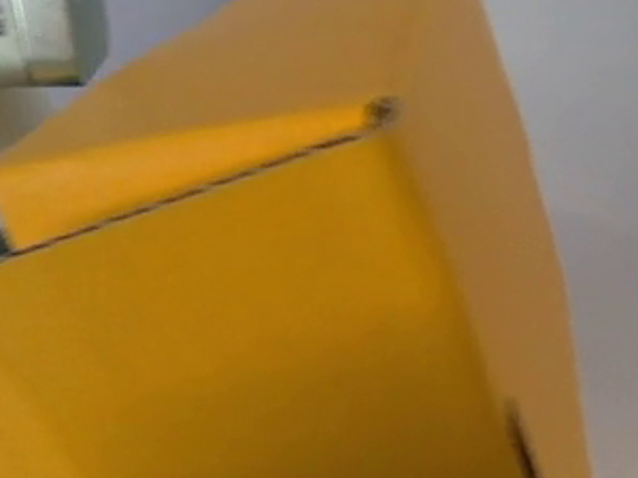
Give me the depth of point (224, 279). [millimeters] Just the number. 79
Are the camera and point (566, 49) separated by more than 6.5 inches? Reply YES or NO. YES
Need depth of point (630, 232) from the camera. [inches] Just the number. 13.2
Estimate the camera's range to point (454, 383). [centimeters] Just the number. 8.2
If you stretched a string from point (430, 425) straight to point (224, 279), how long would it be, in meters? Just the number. 0.026
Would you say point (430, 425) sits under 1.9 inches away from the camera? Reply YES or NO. NO
